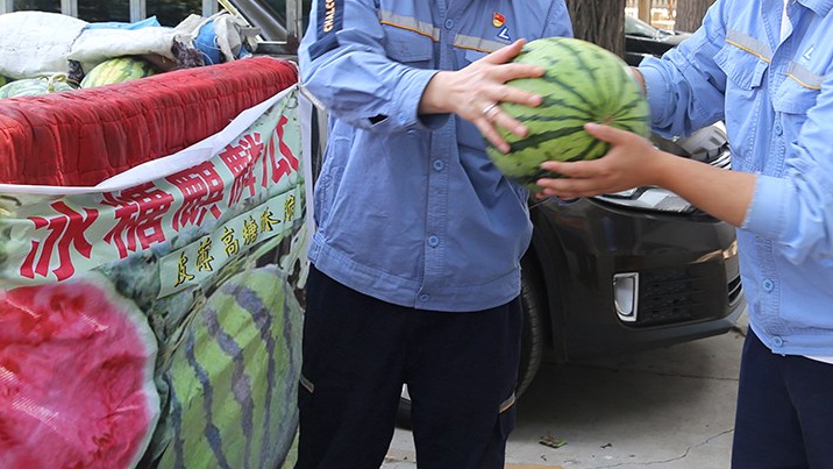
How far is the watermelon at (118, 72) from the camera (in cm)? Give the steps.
Opposite edges: (79, 82), (156, 68)
Physical size ≈ 25.2 cm
Size in pixels = √((156 - 79)² + (82 - 68)²) = 78 px
Focal length ≈ 1090 px
Depth = focal length × physical size / size in pixels = 1090 × 25.2 / 78 = 352.2 cm
